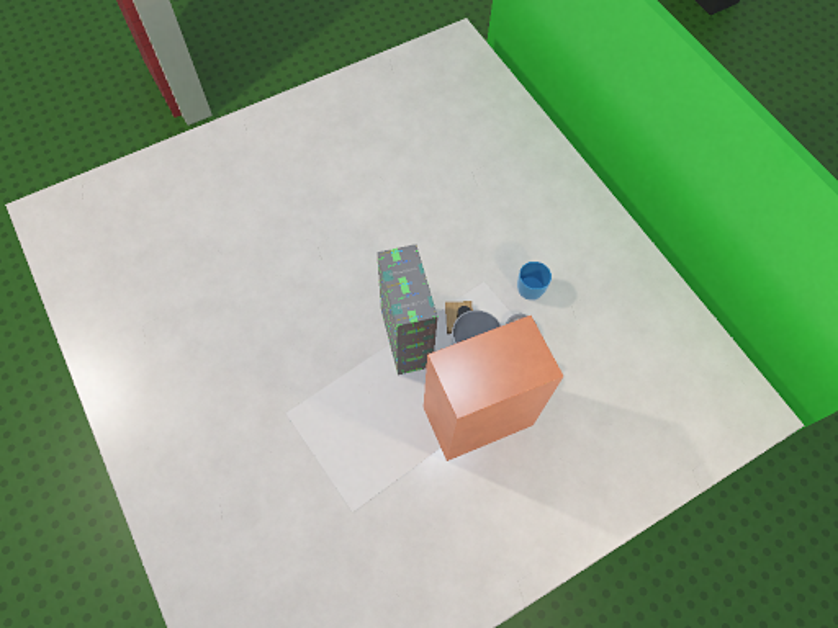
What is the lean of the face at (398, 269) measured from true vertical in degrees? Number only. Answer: 90
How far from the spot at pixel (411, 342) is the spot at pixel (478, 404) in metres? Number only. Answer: 0.206
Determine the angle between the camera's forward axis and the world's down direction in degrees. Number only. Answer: 25
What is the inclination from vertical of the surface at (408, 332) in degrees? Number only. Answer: 0
